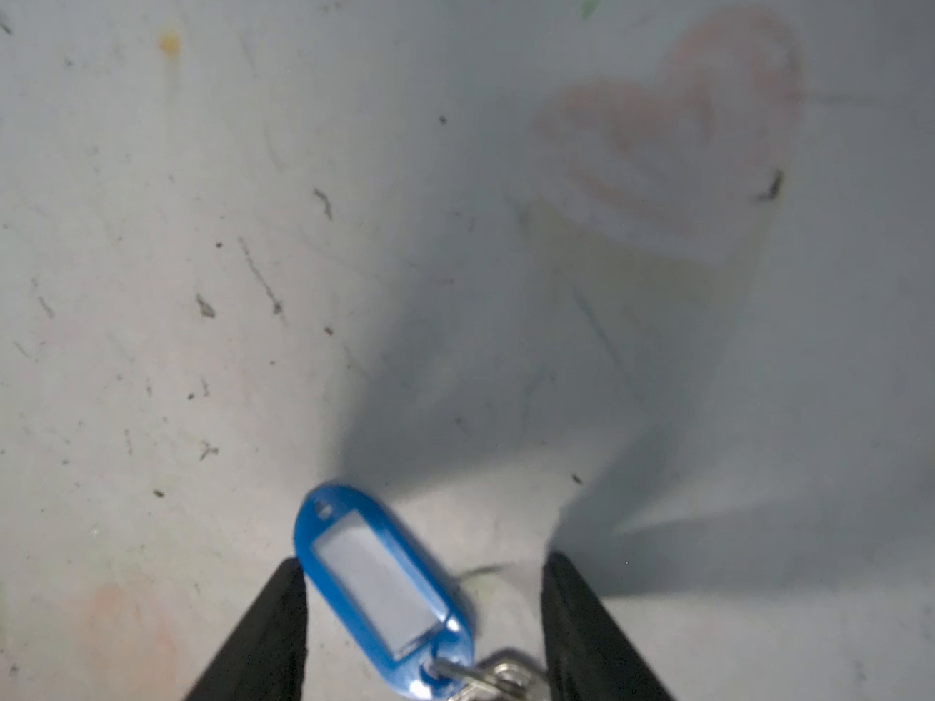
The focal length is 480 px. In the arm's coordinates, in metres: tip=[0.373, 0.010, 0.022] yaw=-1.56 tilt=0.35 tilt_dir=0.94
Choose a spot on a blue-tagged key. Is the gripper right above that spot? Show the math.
Blue-tagged key: pixel (383, 588)
Spot straight below the gripper: (422, 552)
Offset right in the picture ≈ -0.009 m
Offset up in the picture ≈ -0.011 m
Picture right, in the arm's axes = (cos(yaw), sin(yaw)) = (cos(-1.56), sin(-1.56)) = (0.011, -1.000)
Picture up, in the arm's axes = (-sin(yaw), cos(yaw)) = (1.000, 0.011)
Move = offset right · picture right + offset up · picture up = -0.009 · (0.011, -1.000) + (-0.011) · (1.000, 0.011) = (-0.011, 0.009) m
New position = tip + move = (0.373, 0.010) + (-0.011, 0.009) = (0.362, 0.019) m
Distance to move = √((-0.011)² + 0.009²) = 0.014 m
Lined up (within 0.02 m)? 0.014 < 0.02, so yes
